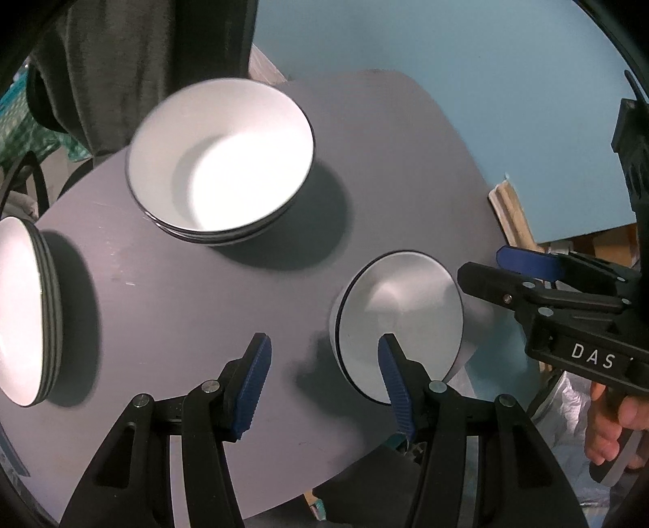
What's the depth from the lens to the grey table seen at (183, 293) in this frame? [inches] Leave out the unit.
6.5
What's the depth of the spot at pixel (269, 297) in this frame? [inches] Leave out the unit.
7.3
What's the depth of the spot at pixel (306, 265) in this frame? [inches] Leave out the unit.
7.7
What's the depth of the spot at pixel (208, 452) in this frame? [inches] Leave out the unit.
1.8
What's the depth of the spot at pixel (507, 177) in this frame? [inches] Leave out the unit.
9.9
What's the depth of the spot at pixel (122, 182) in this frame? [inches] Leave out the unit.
6.0
